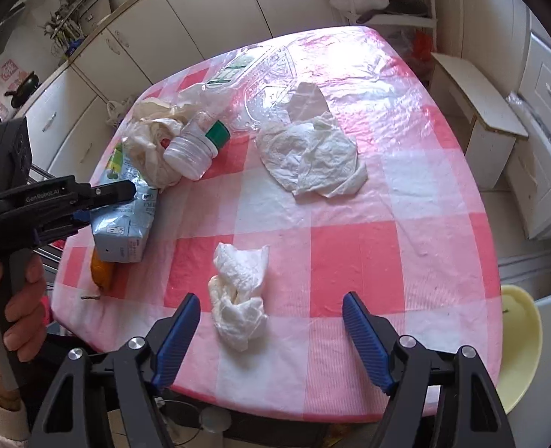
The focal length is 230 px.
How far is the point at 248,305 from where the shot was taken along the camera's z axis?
0.115 meters

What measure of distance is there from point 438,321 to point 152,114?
0.803ft

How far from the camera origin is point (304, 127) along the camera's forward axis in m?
0.174

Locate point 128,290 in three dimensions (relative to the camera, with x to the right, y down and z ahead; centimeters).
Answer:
(-13.1, 5.7, 16.9)

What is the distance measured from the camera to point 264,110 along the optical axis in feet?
0.714

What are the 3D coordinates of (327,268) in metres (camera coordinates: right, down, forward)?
(0.030, 0.025, 0.130)

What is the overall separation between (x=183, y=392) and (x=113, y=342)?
0.090 meters

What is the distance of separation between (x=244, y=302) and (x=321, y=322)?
4.3 centimetres

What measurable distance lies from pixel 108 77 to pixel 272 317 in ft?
5.134

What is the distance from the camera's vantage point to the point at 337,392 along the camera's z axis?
0.094 m

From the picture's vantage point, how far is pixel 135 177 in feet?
0.615

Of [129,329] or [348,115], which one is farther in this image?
[348,115]

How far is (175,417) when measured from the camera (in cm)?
44.1

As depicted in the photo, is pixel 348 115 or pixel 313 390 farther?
pixel 348 115

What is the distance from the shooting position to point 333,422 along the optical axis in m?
0.088

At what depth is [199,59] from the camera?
3.033 ft

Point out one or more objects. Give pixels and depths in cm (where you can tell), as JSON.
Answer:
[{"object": "flat white napkin", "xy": [312, 159], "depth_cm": 15.9}, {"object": "clear plastic clamshell", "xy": [263, 77]}, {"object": "yellow bowl", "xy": [518, 347]}, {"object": "crumpled white tissue", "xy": [239, 290], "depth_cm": 12.1}, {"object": "green cap", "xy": [218, 134], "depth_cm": 16.9}]

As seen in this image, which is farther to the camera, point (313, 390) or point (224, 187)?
point (224, 187)
